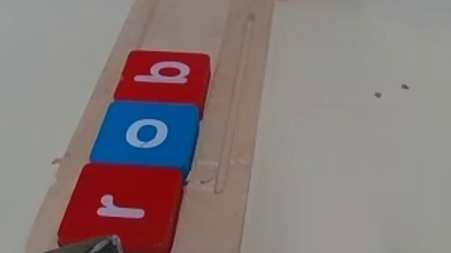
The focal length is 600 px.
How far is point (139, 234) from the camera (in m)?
0.19
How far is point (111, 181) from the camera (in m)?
0.21
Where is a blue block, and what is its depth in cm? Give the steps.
Location: (143, 134)
Edges: (103, 128), (196, 140)
Size in pixels = √((196 - 103)² + (140 - 128)²) = 94 px
True size ≈ 3.5 cm
Depth = focal length × true size / size in pixels = 600 × 3.5 / 94 = 22.3 cm
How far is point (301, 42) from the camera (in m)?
0.28
